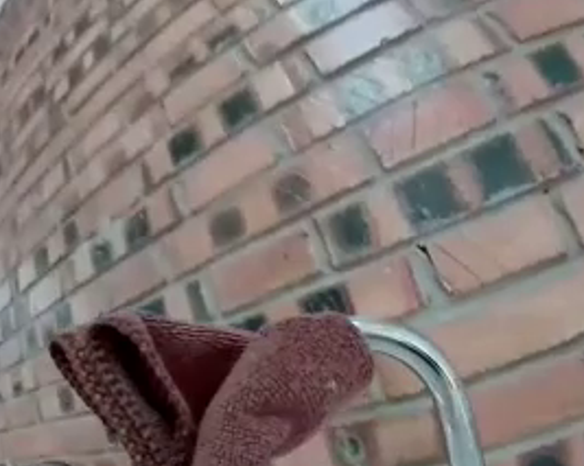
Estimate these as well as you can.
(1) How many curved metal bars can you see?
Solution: Just one
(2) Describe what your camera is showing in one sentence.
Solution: A dark reddish knitted cloth item hangs over a curved shiny metal bar in front of a brick-patterned wall with scattered dark patches.
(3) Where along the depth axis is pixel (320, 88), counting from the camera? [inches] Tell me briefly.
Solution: It's about 13.7 inches away.
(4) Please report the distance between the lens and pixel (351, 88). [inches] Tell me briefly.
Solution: Approximately 13.3 inches.
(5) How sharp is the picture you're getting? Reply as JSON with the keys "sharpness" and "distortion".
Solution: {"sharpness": "somewhat soft", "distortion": "wide-angle curving"}
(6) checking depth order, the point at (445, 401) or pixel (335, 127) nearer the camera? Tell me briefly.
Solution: The point at (445, 401), it seems.
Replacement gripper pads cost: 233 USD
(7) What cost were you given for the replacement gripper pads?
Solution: 233 USD
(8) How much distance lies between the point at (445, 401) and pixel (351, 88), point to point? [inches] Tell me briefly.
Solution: They're about 11.3 inches apart.
